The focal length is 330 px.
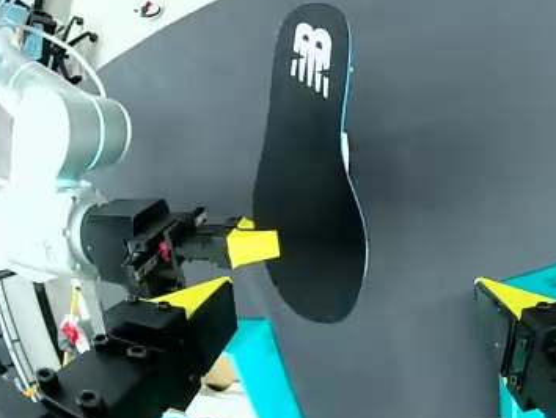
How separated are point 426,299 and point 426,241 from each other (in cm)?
10.1

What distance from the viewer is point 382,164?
504 millimetres

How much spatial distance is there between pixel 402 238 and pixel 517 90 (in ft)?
1.014

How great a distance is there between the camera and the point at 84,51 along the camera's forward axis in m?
2.014

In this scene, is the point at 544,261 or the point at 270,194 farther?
the point at 544,261

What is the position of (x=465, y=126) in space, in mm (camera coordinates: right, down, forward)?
(288, -124, 442)

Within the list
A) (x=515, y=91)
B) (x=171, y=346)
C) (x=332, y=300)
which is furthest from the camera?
(x=515, y=91)

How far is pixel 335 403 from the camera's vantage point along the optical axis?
0.587 metres

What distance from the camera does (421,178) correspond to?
0.481 m

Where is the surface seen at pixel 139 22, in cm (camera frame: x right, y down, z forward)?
(-95.4, -110.2, 174.1)

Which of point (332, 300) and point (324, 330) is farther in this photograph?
point (324, 330)

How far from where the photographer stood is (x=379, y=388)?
54.7 cm

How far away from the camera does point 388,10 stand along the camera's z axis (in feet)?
1.537

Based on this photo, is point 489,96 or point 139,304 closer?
point 139,304

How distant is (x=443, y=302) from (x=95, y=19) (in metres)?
2.732

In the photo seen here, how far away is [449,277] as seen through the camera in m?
0.477

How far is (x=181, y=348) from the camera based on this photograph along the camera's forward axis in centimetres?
8.0

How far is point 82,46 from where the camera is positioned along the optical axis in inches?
79.68

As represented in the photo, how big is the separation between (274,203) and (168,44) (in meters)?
0.604

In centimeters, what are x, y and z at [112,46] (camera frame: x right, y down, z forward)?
(-119.1, -101.0, 186.0)

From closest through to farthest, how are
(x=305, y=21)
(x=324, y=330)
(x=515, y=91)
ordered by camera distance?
(x=305, y=21) → (x=515, y=91) → (x=324, y=330)

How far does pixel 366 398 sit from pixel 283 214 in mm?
499

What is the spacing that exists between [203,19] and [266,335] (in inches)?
25.70
